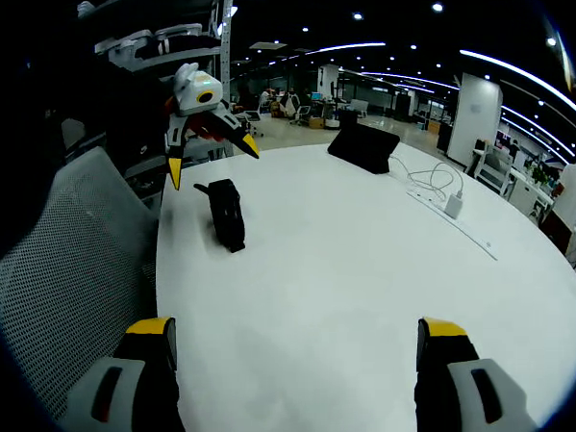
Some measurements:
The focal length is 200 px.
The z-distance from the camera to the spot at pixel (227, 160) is 0.642 m.
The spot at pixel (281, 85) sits 5.438 m from the camera.
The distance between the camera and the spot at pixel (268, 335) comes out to 0.194 m.
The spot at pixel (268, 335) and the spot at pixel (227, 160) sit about 0.577 m from each other.
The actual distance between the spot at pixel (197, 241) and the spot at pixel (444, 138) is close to 5.518 m.
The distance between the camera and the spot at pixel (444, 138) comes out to 3.620 m.
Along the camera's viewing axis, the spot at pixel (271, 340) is 0.189 m out.
